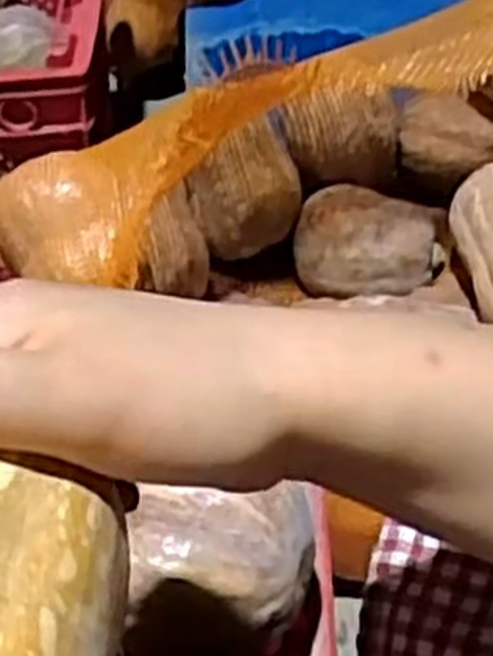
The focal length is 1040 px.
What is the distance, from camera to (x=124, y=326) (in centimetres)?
24.4

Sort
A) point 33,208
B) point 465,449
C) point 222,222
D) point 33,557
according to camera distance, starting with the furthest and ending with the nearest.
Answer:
point 222,222 → point 33,208 → point 465,449 → point 33,557

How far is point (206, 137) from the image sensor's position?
77.8cm

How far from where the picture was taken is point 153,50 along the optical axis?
145.8 cm

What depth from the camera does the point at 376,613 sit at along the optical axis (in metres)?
0.399

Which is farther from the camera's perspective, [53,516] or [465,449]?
[465,449]

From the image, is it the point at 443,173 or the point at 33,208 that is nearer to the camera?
the point at 33,208

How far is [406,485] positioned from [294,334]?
0.165 ft

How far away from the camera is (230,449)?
0.802ft

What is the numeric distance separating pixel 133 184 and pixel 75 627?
625mm

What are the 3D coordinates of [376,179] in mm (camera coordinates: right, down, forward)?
(122, -139, 971)

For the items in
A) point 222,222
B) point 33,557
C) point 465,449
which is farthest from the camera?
point 222,222

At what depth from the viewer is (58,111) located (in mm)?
979

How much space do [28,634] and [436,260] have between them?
79.6cm

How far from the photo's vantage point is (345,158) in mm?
942

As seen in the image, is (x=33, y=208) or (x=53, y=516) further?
(x=33, y=208)

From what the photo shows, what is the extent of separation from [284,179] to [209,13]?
0.563 meters

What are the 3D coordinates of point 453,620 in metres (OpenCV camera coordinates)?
(0.071, 0.100, 0.377)

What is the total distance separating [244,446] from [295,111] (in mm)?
703

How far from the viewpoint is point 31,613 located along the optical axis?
0.210 m

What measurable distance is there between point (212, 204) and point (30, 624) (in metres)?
0.717

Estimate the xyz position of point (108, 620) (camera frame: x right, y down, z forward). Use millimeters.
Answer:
(-30, 62, 233)

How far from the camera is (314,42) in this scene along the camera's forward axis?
134.1 cm
